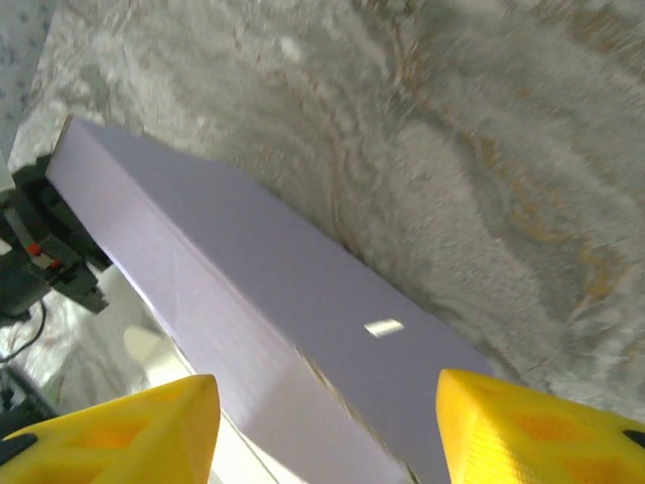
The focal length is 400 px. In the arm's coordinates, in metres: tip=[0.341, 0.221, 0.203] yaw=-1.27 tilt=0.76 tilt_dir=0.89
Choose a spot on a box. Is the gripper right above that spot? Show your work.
Box: pixel (326, 362)
Going straight down, the gripper lands at: (453, 341)
Error right in the image ≈ -0.024 m
Error up in the image ≈ 0.000 m
Image right, in the arm's axes = (cos(yaw), sin(yaw)) = (cos(-1.27), sin(-1.27)) = (0.296, -0.955)
Image up, in the arm's axes = (-sin(yaw), cos(yaw)) = (0.955, 0.296)
Move = error right × image right + error up × image up = -0.024 × (0.296, -0.955) + 0.000 × (0.955, 0.296) = (-0.007, 0.023) m
Target = tip + move = (0.341, 0.221) + (-0.007, 0.023) = (0.334, 0.244) m
Distance to move = √((-0.007)² + 0.023²) = 0.024 m
Lined up (within 0.02 m)? 0.024 ≥ 0.02, so no
